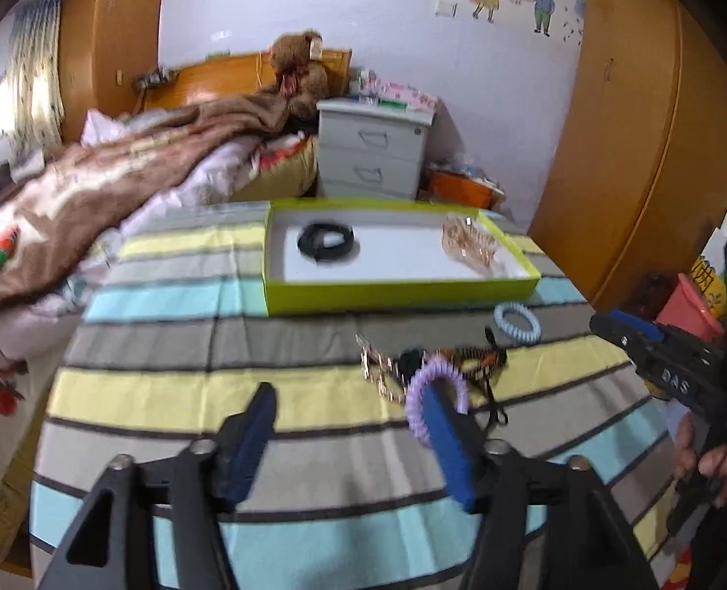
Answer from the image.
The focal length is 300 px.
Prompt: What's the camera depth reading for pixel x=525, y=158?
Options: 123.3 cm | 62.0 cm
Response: 123.3 cm

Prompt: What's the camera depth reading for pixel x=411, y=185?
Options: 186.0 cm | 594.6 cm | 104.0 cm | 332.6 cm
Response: 104.0 cm

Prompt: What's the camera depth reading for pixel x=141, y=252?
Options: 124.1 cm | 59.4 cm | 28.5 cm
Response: 28.5 cm

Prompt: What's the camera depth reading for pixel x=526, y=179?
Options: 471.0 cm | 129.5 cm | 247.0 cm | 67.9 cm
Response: 129.5 cm

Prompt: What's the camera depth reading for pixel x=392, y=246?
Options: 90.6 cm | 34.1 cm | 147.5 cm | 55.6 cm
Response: 34.1 cm

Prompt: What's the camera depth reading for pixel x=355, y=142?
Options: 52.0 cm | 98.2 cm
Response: 98.2 cm

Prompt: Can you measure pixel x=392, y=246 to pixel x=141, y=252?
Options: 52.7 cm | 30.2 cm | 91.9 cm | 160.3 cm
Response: 30.2 cm

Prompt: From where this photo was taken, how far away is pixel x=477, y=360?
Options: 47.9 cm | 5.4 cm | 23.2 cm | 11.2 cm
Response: 23.2 cm

